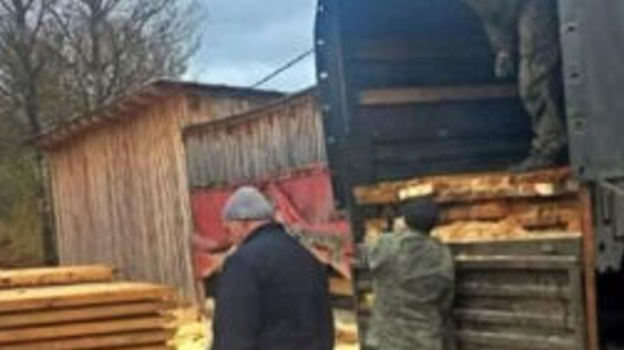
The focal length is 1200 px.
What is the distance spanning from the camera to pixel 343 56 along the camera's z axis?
7255mm

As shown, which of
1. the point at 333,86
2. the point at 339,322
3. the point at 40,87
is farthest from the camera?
the point at 40,87

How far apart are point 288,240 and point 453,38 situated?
2.54 metres

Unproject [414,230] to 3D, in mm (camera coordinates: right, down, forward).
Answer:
(544, 292, 6327)

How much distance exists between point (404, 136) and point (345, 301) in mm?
6013

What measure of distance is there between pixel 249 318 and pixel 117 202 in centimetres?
1624

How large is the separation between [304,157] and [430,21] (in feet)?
22.4

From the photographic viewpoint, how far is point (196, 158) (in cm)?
1762

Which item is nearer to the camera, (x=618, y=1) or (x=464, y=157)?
(x=618, y=1)

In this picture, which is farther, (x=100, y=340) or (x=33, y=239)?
(x=33, y=239)

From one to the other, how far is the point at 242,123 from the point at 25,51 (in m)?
9.77

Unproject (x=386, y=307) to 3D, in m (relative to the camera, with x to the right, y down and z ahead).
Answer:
(0.40, 0.71, 6.46)

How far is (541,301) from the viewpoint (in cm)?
568

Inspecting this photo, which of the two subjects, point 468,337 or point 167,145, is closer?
point 468,337

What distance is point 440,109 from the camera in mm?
7585

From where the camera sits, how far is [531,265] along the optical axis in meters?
5.70

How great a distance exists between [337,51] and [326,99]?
0.32 meters

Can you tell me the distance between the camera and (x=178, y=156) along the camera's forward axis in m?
18.1

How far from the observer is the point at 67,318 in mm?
6063

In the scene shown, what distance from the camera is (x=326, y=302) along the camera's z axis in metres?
5.71

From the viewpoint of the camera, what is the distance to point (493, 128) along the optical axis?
25.2 feet

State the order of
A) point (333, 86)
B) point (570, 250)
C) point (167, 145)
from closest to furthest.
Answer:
1. point (570, 250)
2. point (333, 86)
3. point (167, 145)

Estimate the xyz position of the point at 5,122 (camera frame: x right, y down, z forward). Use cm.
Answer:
(-620, -109, 2514)
